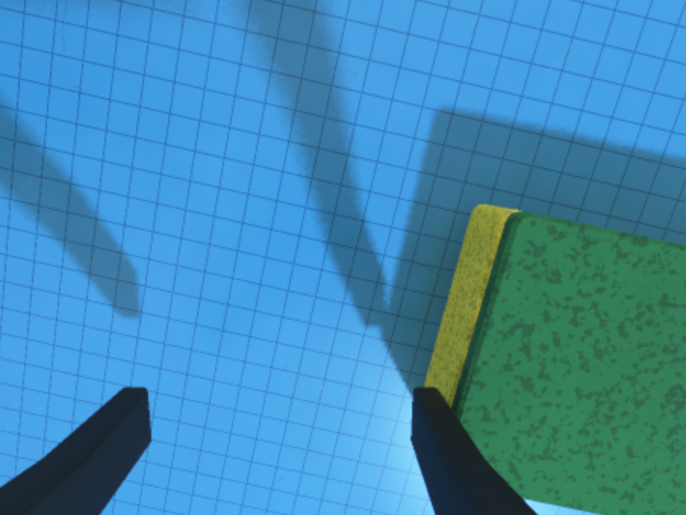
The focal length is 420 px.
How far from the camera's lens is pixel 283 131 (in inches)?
4.72

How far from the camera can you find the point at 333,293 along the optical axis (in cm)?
12.9

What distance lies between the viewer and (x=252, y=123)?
12.0 centimetres

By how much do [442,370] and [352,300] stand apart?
0.033 meters

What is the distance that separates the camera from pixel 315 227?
12.5 centimetres

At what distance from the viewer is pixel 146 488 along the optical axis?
5.57 inches

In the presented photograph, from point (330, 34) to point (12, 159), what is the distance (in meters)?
0.100

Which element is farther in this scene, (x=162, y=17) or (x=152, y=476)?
(x=152, y=476)

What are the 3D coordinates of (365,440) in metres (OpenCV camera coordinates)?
(0.007, 0.060, 0.138)

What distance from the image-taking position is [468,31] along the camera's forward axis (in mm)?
115

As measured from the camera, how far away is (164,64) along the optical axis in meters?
0.117

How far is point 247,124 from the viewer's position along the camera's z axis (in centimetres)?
12.0

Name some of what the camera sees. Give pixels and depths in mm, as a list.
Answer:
- sponge (588, 367): 98 mm

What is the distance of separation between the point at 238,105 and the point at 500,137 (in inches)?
2.96

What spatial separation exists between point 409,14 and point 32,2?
104 millimetres

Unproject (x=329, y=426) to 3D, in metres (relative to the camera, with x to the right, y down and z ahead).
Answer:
(-0.005, 0.056, 0.137)
